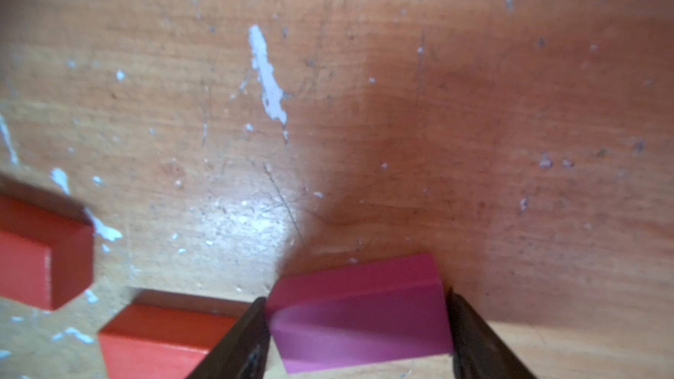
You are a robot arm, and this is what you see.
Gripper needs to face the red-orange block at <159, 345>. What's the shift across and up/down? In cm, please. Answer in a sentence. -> To line the gripper up with the red-orange block at <159, 345>, it should move 7.5cm to the left and 1.1cm down.
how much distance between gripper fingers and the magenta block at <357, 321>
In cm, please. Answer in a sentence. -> Measured from the fingertips, the magenta block at <357, 321> is 1.1cm away.
